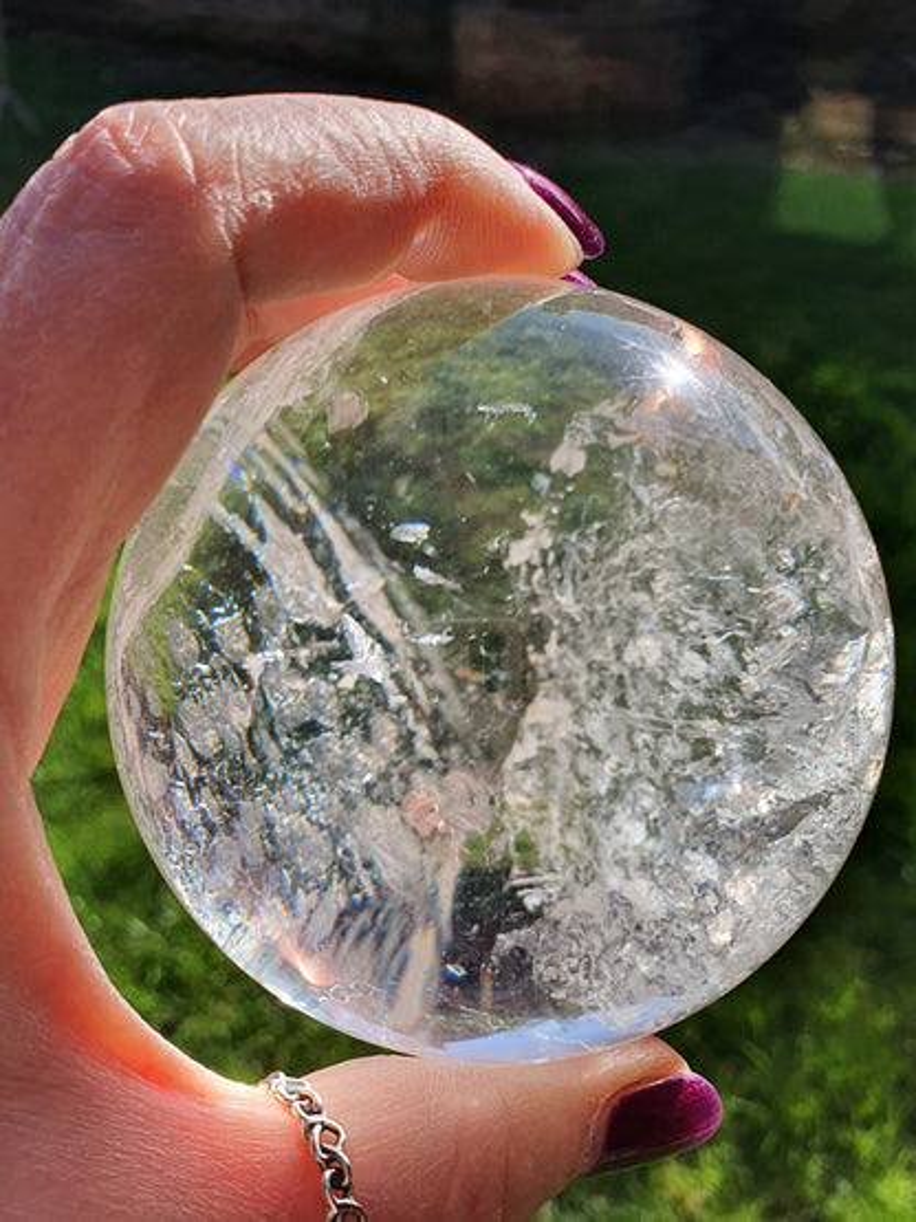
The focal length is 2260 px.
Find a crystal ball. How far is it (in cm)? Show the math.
Pixel: (498, 668)
Endpoints: (188, 906), (815, 437)
Span in pixels = √((815 − 188)² + (906 − 437)²) = 783 px
True span ≈ 7.4 cm
Depth = focal length × true span / span in pixels = 2260 × 7.4 / 783 = 21.4 cm
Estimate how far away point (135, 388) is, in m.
0.206
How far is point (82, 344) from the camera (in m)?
0.204
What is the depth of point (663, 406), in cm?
21.7
